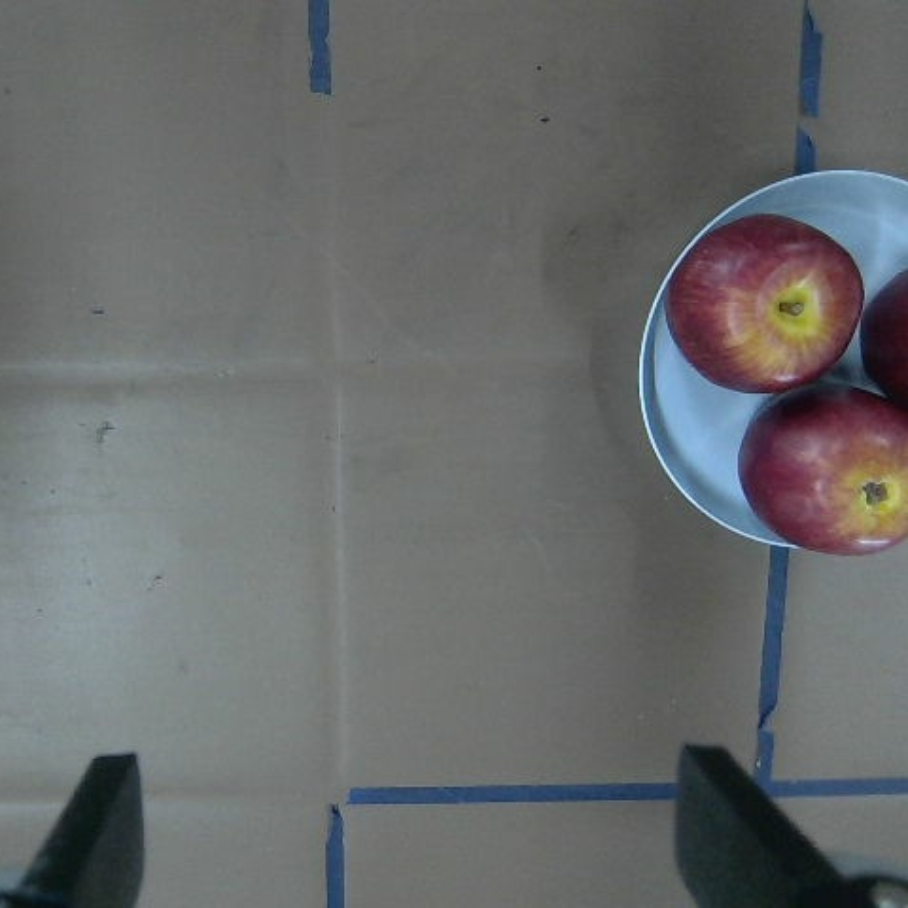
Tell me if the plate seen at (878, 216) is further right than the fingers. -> yep
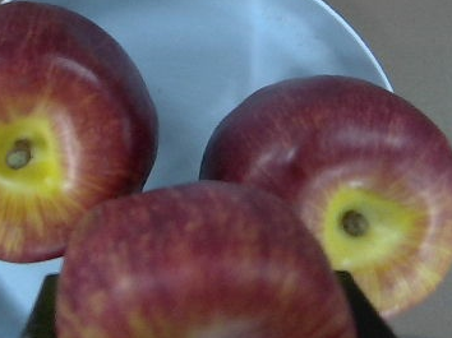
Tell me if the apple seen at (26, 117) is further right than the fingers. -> nope
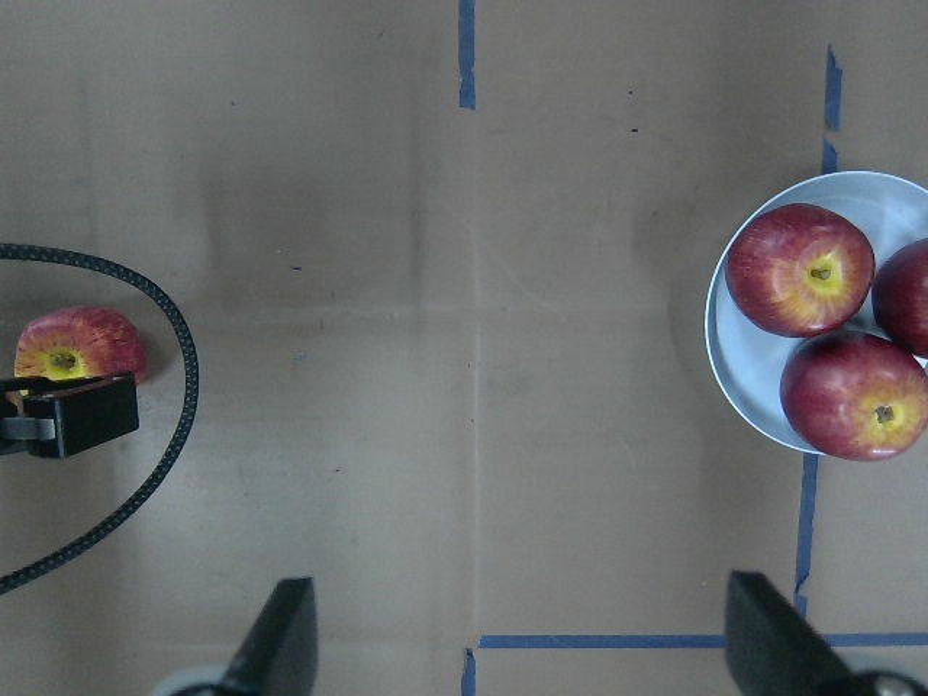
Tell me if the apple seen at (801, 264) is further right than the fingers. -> yep
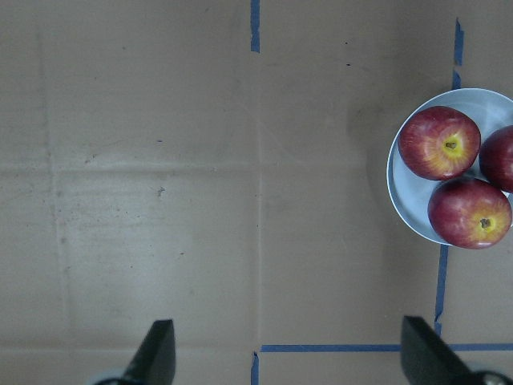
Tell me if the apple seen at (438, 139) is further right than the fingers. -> yep
